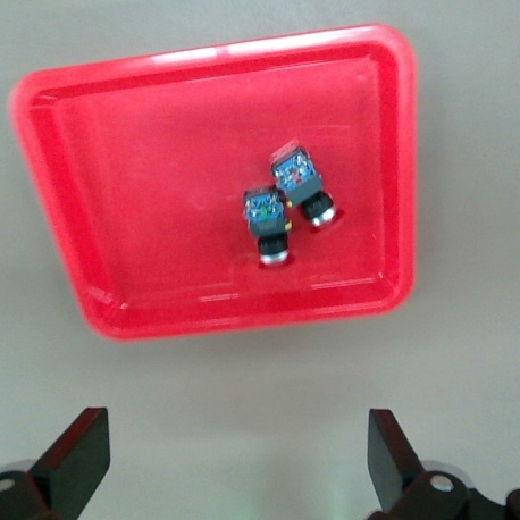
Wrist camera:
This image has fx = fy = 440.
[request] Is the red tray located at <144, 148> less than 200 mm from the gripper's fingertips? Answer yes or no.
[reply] no
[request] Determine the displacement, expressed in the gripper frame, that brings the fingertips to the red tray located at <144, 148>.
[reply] left: 103 mm; up: 137 mm; forward: 252 mm
